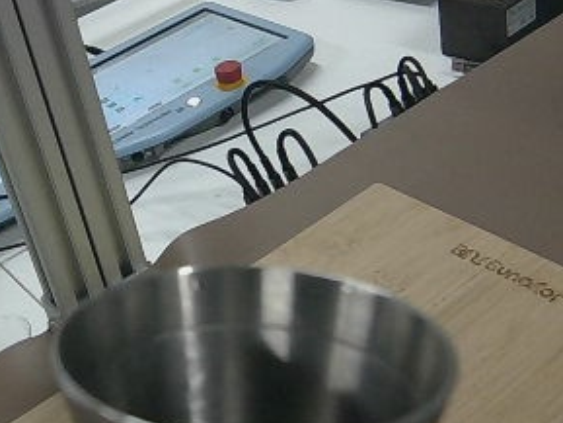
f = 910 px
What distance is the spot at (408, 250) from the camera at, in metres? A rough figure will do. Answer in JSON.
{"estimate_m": 0.56}

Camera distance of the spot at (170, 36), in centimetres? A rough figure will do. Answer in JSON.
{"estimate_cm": 110}

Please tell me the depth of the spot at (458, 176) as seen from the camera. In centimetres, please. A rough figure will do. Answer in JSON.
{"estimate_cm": 64}

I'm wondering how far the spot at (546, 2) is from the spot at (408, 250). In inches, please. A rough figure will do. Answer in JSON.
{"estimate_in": 20}

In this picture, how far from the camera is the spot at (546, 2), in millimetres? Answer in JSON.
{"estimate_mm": 968}

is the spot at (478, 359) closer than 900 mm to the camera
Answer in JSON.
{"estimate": true}

